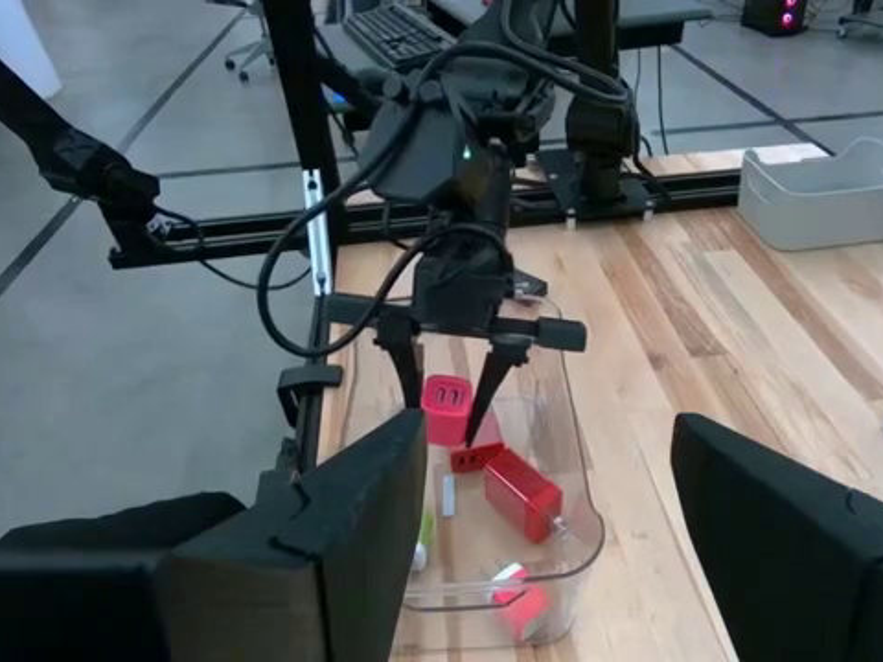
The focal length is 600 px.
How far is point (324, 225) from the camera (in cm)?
72.0
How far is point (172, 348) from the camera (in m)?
2.023
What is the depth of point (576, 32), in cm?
63.0
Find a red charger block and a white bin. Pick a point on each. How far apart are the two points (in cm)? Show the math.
Red charger block: pixel (525, 495), depth ≈ 42.5 cm
White bin: pixel (839, 201), depth ≈ 70.0 cm
Gap in the image plane ≈ 47.3 cm
Depth gap = 70.0 - 42.5 = 27.5 cm
Straight-line distance = √(gap in the image plane² + depth gap²) = √(47.3² + 27.5²) = 54.7 cm
